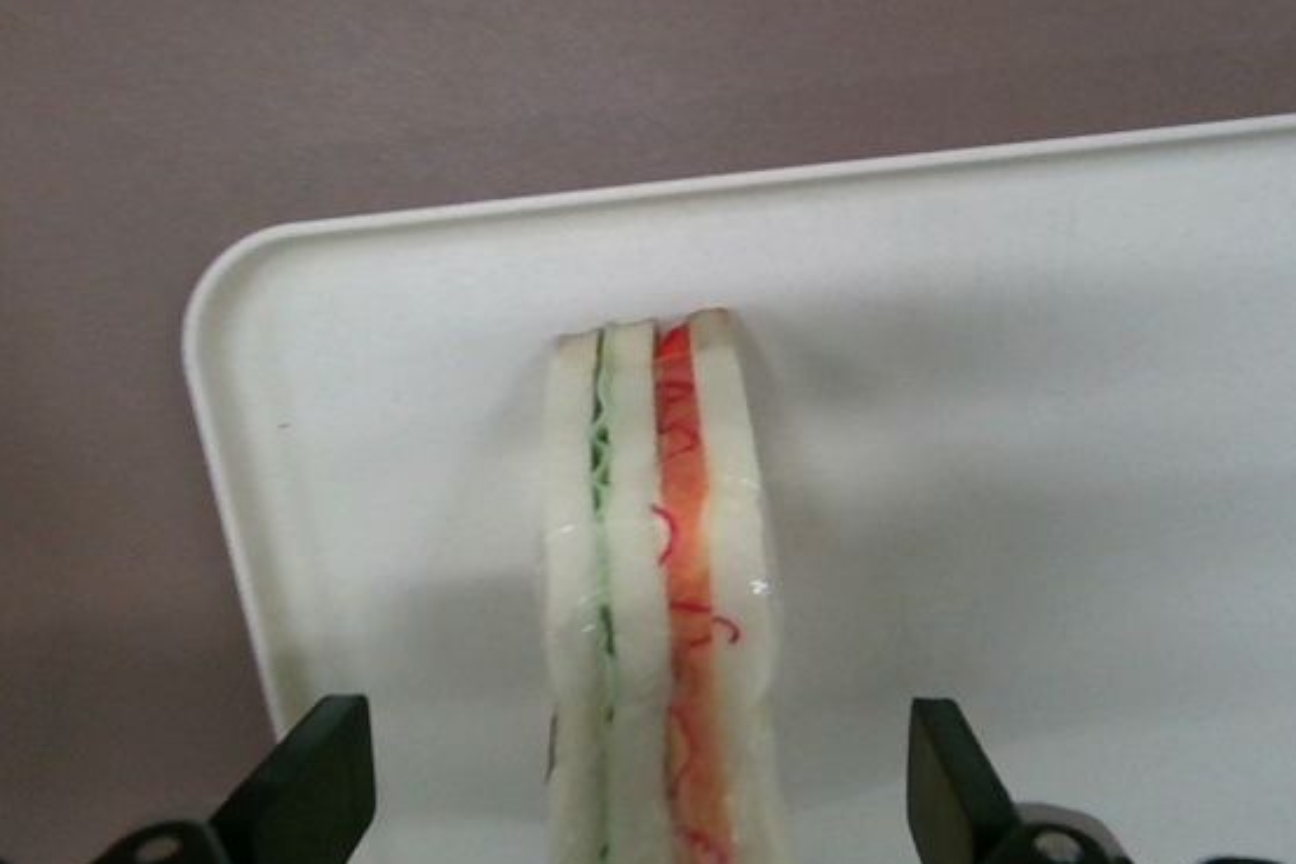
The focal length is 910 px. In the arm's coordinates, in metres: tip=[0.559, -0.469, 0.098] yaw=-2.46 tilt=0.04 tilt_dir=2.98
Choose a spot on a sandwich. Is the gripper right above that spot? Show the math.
Sandwich: pixel (660, 642)
Where the gripper would land: (652, 648)
Error right in the picture ≈ 0.001 m
Error up in the picture ≈ 0.000 m
Picture right, in the arm's axes = (cos(yaw), sin(yaw)) = (cos(-2.46), sin(-2.46)) = (-0.777, -0.630)
Picture up, in the arm's axes = (-sin(yaw), cos(yaw)) = (0.630, -0.777)
Move = error right × picture right + error up × picture up = 0.001 × (-0.777, -0.630) + 0.000 × (0.630, -0.777) = (-0.001, -0.001) m
New position = tip + move = (0.559, -0.469) + (-0.001, -0.001) = (0.558, -0.470) m
Distance to move = √((-0.001)² + (-0.001)²) = 0.001 m
Lined up (within 0.02 m)? 0.001 < 0.02, so yes
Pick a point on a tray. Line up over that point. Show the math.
Tray: pixel (1085, 430)
Where the gripper would land: (652, 648)
Error right in the picture ≈ 0.119 m
Error up in the picture ≈ 0.028 m
Picture right, in the arm's axes = (cos(yaw), sin(yaw)) = (cos(-2.46), sin(-2.46)) = (-0.777, -0.630)
Picture up, in the arm's axes = (-sin(yaw), cos(yaw)) = (0.630, -0.777)
Move = error right × picture right + error up × picture up = 0.119 × (-0.777, -0.630) + 0.028 × (0.630, -0.777) = (-0.075, -0.097) m
New position = tip + move = (0.559, -0.469) + (-0.075, -0.097) = (0.484, -0.566) m
Distance to move = √((-0.075)² + (-0.097)²) = 0.123 m
Lined up before the move (within 0.02 m)? 0.123 ≥ 0.02, so no
